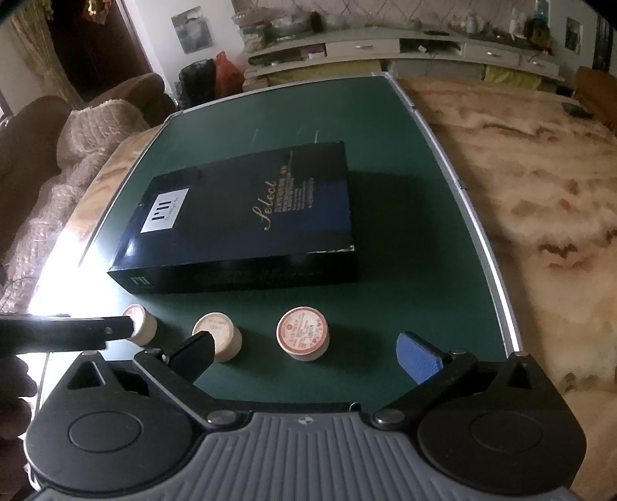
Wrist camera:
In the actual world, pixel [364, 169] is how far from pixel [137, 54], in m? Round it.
2.34 metres
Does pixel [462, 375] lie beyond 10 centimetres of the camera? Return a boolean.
false
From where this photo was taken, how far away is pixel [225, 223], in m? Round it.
0.27 metres
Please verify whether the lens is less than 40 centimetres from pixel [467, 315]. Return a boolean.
true
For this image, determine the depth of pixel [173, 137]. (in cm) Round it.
53 centimetres
